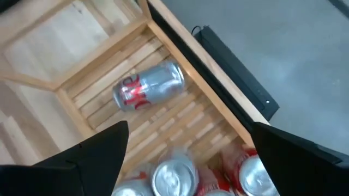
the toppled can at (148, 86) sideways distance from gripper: Left: 2.4in.
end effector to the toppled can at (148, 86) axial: 7.8in.
